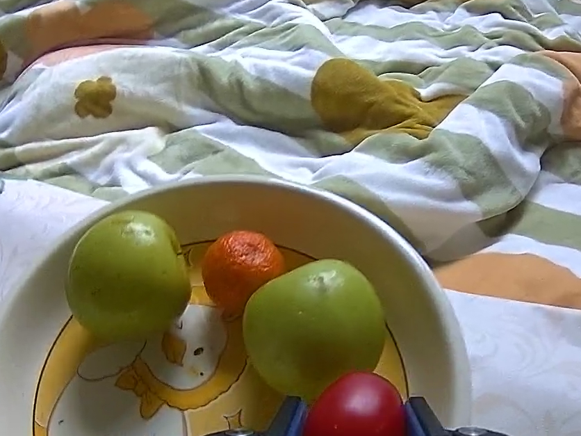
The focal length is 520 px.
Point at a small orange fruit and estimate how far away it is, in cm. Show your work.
Location: (241, 259)
Endpoints: (209, 295), (268, 238)
Size in pixels = sqrt((268 - 209)^2 + (295 - 238)^2) = 82 px
Real size: about 3.3 cm
Depth = focal length * real size / size in pixels = 520 * 3.3 / 82 = 20.9 cm
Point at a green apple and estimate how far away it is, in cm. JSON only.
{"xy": [126, 277], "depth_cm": 18.2}
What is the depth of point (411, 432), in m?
0.12
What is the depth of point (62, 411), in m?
0.19
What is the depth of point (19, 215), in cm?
26.3
